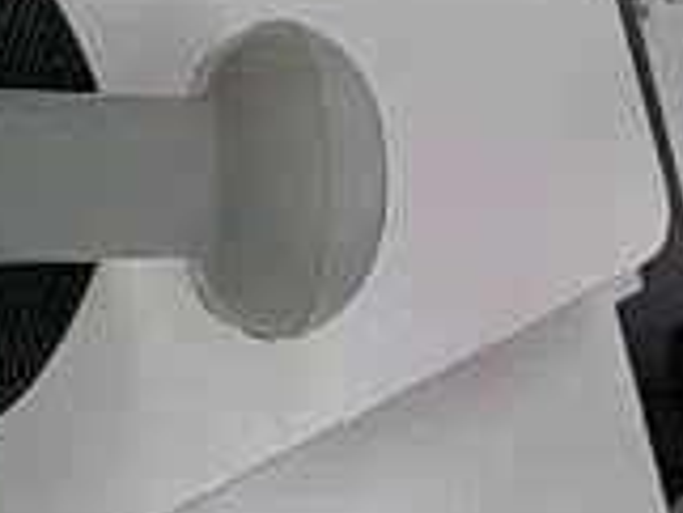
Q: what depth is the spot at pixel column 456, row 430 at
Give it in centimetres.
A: 40
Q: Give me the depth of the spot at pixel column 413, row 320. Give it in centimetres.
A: 35
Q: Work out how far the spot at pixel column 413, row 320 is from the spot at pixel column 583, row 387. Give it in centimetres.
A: 18
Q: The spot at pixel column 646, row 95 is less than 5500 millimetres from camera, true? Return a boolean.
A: True
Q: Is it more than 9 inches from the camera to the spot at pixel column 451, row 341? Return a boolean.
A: True
